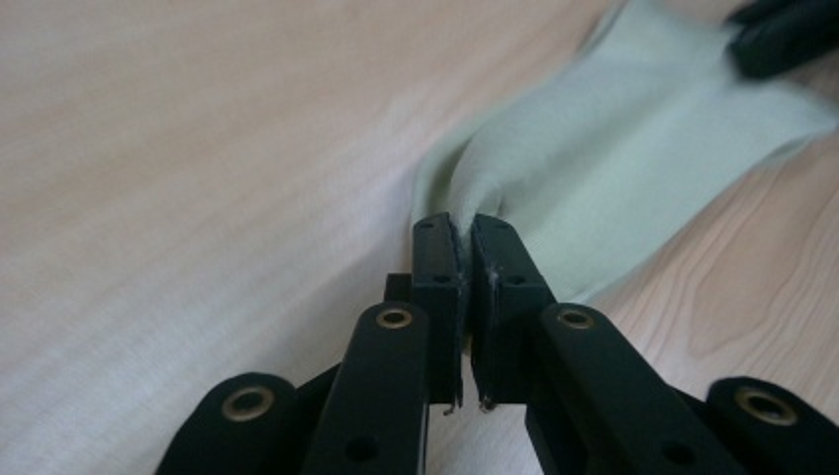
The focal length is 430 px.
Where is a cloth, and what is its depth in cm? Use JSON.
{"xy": [596, 163], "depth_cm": 14.6}
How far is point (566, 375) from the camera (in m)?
0.061
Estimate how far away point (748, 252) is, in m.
0.151
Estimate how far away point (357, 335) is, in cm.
6.8
